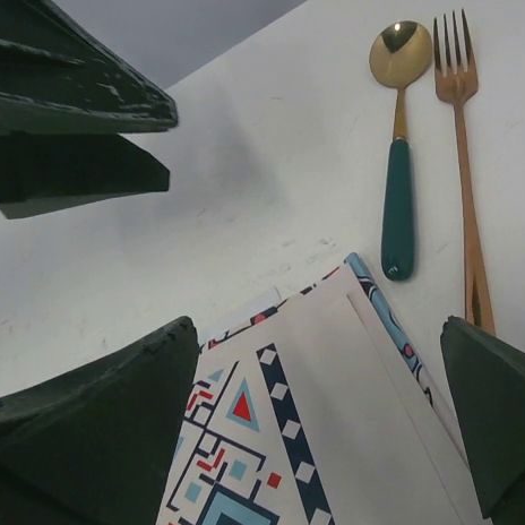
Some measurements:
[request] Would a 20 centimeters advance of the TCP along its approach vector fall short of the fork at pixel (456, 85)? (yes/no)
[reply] no
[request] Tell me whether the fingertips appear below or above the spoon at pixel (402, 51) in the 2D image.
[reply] below
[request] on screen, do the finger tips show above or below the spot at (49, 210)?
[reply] below
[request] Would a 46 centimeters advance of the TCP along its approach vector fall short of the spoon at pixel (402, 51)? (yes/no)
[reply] no
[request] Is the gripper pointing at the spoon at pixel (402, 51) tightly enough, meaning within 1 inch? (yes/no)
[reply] no
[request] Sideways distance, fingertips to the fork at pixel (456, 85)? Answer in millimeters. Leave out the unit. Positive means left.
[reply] -77
